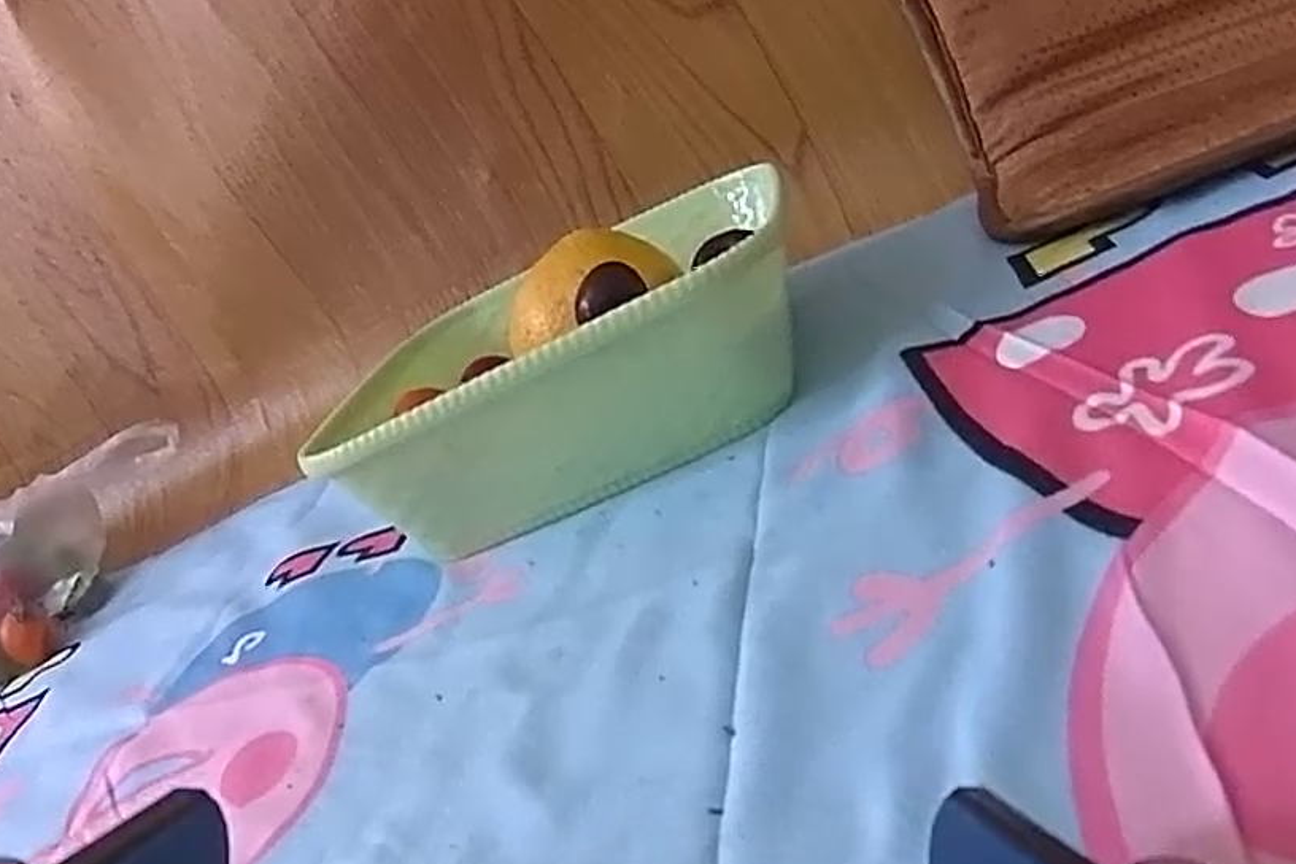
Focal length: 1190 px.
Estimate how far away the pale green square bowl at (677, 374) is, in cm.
35.5
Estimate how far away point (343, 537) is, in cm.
46.4
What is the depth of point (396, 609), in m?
0.365
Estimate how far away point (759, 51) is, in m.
0.494
